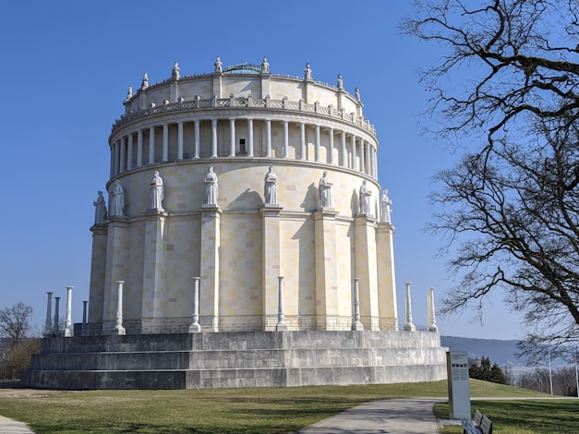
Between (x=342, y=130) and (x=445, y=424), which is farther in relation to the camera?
(x=342, y=130)

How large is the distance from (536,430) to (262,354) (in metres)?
20.7

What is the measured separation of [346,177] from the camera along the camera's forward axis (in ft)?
179

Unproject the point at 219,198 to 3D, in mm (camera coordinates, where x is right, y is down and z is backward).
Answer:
(-5279, -1359, -50279)

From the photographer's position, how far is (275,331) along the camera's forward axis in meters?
39.8

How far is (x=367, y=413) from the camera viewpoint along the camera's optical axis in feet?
72.5

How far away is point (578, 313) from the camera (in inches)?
956

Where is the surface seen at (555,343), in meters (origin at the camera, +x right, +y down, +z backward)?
(9.50, 4.54, -23.12)

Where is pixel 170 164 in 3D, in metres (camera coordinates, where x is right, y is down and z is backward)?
(-9.19, -4.04, -51.71)

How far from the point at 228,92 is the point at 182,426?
36.9m

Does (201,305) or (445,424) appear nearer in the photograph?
(445,424)

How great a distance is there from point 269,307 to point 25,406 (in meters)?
22.5

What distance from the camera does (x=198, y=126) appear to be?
51.6m

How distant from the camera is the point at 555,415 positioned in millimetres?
24280

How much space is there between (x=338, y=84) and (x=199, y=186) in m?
16.2

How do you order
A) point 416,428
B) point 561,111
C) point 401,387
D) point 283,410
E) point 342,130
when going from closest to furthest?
point 561,111, point 416,428, point 283,410, point 401,387, point 342,130

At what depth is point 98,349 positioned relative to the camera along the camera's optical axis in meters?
40.7

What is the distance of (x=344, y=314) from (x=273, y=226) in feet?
28.8

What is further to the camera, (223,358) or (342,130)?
(342,130)

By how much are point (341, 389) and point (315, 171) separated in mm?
21431

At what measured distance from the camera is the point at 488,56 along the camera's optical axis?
1592 cm

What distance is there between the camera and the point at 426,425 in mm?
18961

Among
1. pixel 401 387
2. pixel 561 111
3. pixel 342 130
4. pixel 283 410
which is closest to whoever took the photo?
pixel 561 111
